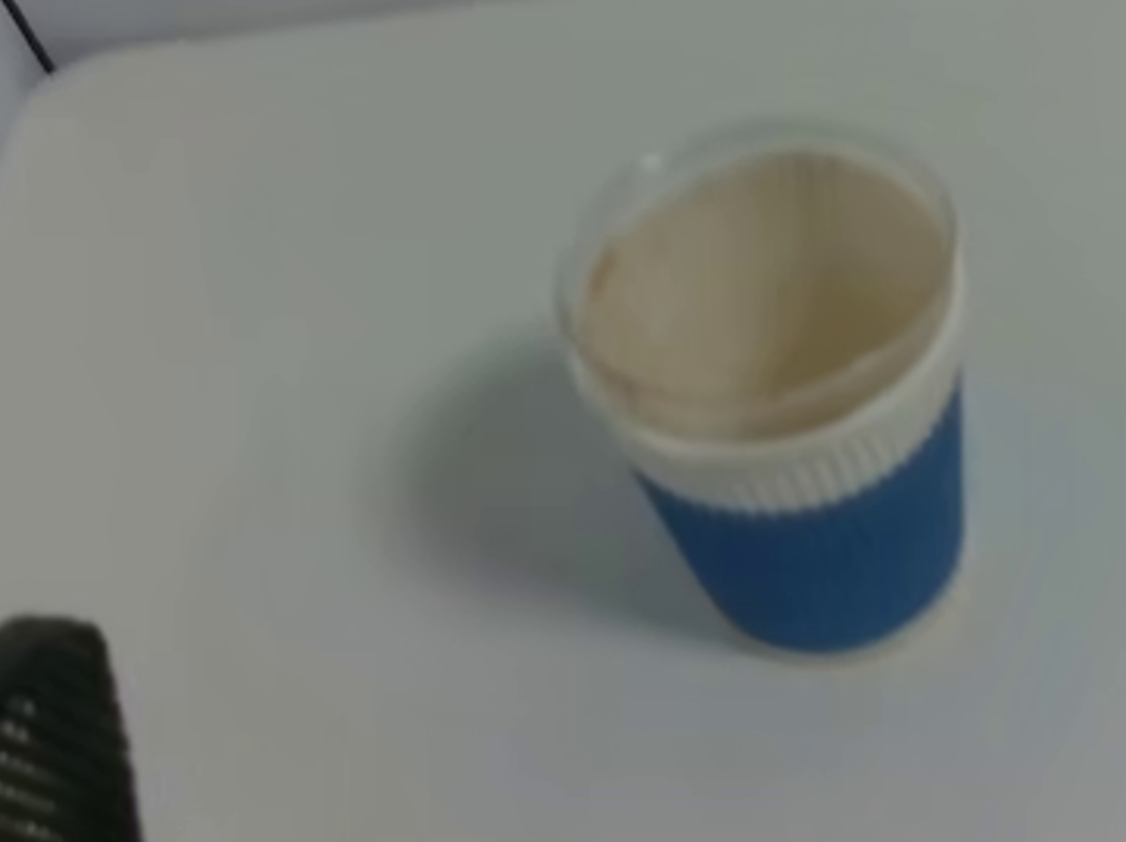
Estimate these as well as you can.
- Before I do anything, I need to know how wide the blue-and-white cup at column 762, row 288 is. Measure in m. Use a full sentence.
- From the image, the width of the blue-and-white cup at column 762, row 288 is estimated at 0.063 m.
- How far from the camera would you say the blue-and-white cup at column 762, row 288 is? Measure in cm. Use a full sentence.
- The blue-and-white cup at column 762, row 288 has a depth from the camera of 34.3 cm.
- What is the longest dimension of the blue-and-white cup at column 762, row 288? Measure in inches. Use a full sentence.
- Taking its longest dimension, the blue-and-white cup at column 762, row 288 measures about 3.9 in.
